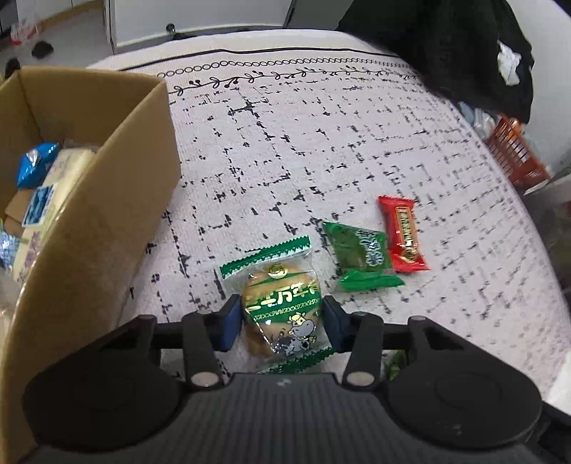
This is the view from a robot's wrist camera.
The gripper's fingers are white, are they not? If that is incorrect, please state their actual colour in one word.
Black
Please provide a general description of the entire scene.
A black two-fingered gripper is positioned around a small wrapped item on a white surface speckled with dark marks. Other small wrapped items in green and red lie nearby, and an open brown box holding more wrapped items stands at the left. Dark fabric is visible in the background at the upper right.
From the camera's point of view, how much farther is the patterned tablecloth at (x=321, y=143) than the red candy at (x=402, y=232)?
Seen from the camera, the patterned tablecloth at (x=321, y=143) lies further off than the red candy at (x=402, y=232) by about 3.7 cm.
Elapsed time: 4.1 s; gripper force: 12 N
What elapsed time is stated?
4.1 s
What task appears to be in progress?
Picking up small wrapped items
